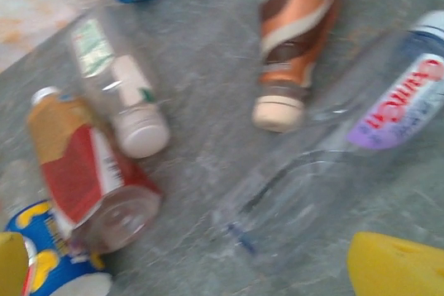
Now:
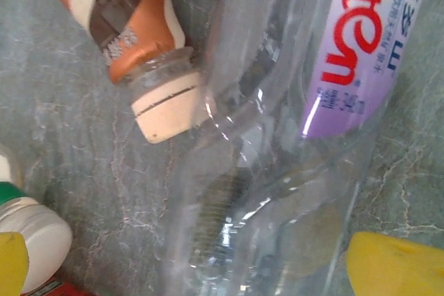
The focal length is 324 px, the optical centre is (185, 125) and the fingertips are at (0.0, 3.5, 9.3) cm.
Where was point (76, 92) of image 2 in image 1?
[221, 79]
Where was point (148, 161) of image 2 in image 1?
[237, 136]
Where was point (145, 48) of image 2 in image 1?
[287, 76]
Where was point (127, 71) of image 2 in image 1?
[271, 80]
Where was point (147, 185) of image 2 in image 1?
[227, 147]
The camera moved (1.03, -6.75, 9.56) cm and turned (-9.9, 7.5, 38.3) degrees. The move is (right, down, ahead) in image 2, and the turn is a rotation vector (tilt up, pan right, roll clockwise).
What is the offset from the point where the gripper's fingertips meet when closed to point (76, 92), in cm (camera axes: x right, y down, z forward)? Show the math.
In image 1: (221, 79)
Lens distortion: small
Without the rotation = (221, 79) rotated by (9.9, -7.5, -38.3) degrees = (126, 25)
Disparity in y = 25 − 92 = -67 px
Pixels from centre = 25 − 125 = -100 px
Depth = (focal length × move down − pixels from centre × move ahead) / disparity = (324 × (-6.75) − (-100) × 9.56) / (-67) = (-2187 − (-956)) / (-67) = -1231 / (-67) = 18.4 cm
Right of the camera = (x − centre x) × depth / focal length = (76 − 185) × 18.4 / 324 = -6.2 cm
Down from the camera = (y − centre y) × depth / focal length = (92 − 125) × 18.4 / 324 = -1.9 cm
Offset = (right, down, depth) − fingertips = (-6.2, -1.9, 18.4) − (0.0, 3.5, 9.3) = (-6.2, -5.4, 9.1) cm
Would the fingertips close on that exact spot? no
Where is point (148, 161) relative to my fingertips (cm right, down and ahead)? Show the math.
In image 1: (237, 136)
Lens distortion: small
Without the rotation = (237, 136) rotated by (9.9, -7.5, -38.3) degrees = (175, 63)
Disparity in y = 63 − 161 = -98 px
Pixels from centre = 63 − 125 = -62 px
Depth = (focal length × move down − pixels from centre × move ahead) / disparity = (324 × (-6.75) − (-62) × 9.56) / (-98) = (-2187 − (-592.72)) / (-98) = -1594.28 / (-98) = 16.3 cm
Right of the camera = (x − centre x) × depth / focal length = (148 − 185) × 16.3 / 324 = -1.9 cm
Down from the camera = (y − centre y) × depth / focal length = (161 − 125) × 16.3 / 324 = 1.8 cm
Offset = (right, down, depth) − fingertips = (-1.9, 1.8, 16.3) − (0.0, 3.5, 9.3) = (-1.9, -1.7, 7.0) cm
Would the fingertips close on that exact spot? no
